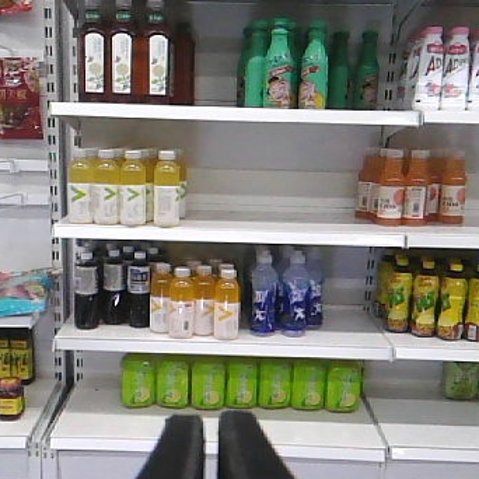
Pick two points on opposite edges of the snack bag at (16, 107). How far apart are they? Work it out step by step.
True size ≈ 21.7 cm
Edge pixels: (16, 58), (16, 137)
Apparent size = 137 − 58 = 79 px
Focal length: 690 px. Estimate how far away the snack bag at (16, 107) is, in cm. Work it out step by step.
Depth = focal length × true size / apparent size = 690 × 21.7 / 79 = 189.5 cm
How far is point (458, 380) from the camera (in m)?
2.04
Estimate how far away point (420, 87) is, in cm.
151.3
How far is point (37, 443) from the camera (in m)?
1.85
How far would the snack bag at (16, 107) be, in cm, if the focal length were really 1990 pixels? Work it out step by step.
Depth = focal length × true size / apparent size = 1990 × 21.7 / 79 = 546.6 cm
